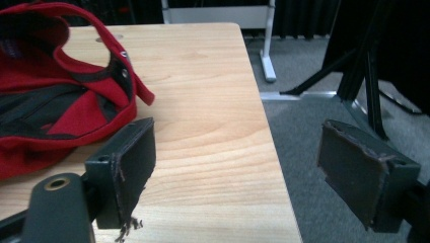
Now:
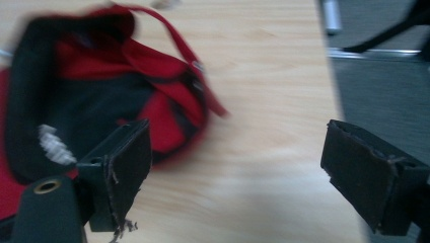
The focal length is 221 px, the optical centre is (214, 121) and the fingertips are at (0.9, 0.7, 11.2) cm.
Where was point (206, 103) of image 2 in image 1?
[133, 91]
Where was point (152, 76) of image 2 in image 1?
[80, 72]
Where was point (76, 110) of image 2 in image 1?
out of view
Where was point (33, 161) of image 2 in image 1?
out of view
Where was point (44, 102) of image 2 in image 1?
out of view
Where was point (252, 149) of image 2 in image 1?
[185, 136]
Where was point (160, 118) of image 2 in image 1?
[87, 113]
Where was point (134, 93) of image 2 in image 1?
[60, 99]
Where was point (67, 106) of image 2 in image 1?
out of view
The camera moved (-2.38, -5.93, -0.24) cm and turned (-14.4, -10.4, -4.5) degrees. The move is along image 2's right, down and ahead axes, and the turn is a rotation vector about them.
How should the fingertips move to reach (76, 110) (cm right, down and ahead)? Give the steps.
In image 1: out of view, so can't triangulate
Depth ≈ 22.7 cm
Right of the camera = (x - centre x) × depth / focal length = (76 - 214) × 22.7 / 221 = -14.2 cm
Down from the camera = (y - centre y) × depth / focal length = (110 - 121) × 22.7 / 221 = -1.1 cm
Offset = (right, down, depth) - fingertips = (-14.2, -1.1, 22.7) - (0.9, 0.7, 11.2) = (-15.1, -1.8, 11.5) cm
Would the fingertips close on that exact spot? no
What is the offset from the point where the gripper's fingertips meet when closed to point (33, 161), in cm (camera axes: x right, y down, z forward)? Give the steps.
In image 1: out of view, so can't triangulate
Depth ≈ 19.9 cm
Right of the camera = (x - centre x) × depth / focal length = (33 - 214) × 19.9 / 221 = -16.3 cm
Down from the camera = (y - centre y) × depth / focal length = (161 - 121) × 19.9 / 221 = 3.6 cm
Offset = (right, down, depth) - fingertips = (-16.3, 3.6, 19.9) - (0.9, 0.7, 11.2) = (-17.2, 2.9, 8.7) cm
Would the fingertips close on that exact spot? no
